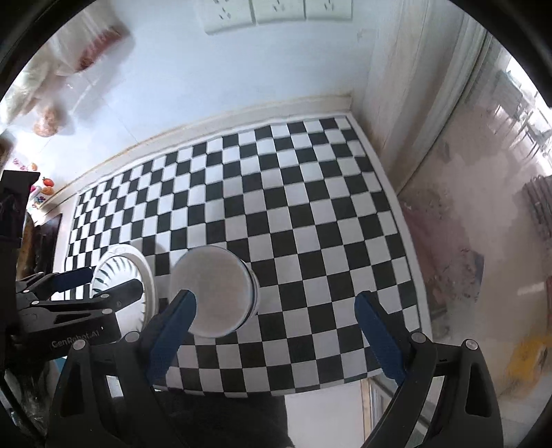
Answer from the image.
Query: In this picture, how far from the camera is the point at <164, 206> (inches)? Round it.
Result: About 16 inches.
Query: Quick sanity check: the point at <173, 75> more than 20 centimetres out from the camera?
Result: yes
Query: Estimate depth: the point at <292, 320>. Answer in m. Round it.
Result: The depth is 0.31 metres.
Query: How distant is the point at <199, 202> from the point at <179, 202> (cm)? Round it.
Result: Around 5 centimetres, point to point.
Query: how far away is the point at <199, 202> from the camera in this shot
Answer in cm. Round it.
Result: It's roughly 41 centimetres from the lens.
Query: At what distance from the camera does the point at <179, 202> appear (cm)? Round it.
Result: Looks like 41 centimetres.
